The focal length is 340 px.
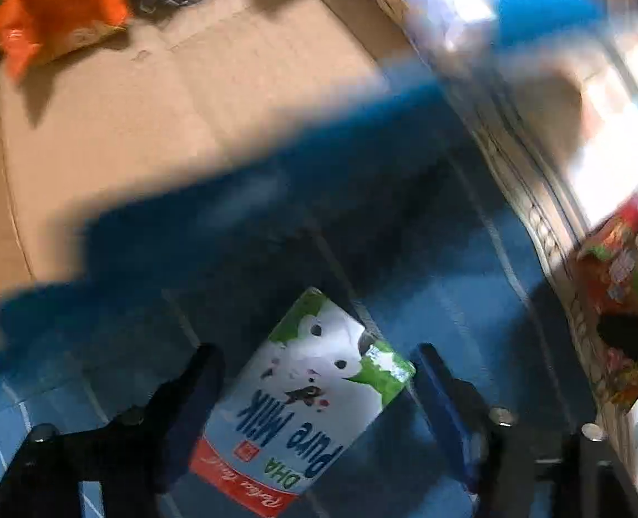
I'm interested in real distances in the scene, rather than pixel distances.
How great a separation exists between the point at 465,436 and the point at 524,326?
0.098m

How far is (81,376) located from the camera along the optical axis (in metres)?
0.137

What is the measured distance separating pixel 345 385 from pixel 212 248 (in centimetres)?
7.6

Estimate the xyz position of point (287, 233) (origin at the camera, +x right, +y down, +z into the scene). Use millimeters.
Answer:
(-13, -10, 140)

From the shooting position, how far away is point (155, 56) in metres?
0.141

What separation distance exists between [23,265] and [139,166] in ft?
0.303

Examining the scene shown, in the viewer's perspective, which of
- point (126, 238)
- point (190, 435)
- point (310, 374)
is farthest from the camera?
point (126, 238)

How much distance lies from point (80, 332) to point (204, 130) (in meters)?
0.115

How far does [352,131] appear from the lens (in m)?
0.140

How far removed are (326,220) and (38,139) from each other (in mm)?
172

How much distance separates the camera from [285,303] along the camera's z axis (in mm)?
140

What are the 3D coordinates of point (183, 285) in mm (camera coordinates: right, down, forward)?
(-58, 11, 138)

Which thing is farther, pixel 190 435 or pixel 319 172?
pixel 319 172

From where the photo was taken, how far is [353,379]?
0.112m

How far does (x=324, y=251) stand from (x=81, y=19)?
0.594ft

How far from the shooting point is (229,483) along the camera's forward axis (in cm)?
11.0

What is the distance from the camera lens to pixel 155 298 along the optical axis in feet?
0.451

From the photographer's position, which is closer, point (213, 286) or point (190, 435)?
point (190, 435)

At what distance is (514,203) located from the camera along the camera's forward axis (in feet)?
0.467

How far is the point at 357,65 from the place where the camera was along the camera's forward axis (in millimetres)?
141

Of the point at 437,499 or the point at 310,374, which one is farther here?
the point at 437,499

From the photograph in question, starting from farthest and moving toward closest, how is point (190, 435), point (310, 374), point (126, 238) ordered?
point (126, 238)
point (310, 374)
point (190, 435)

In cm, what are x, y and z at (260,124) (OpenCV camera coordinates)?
(-2.5, -5.9, 13.9)
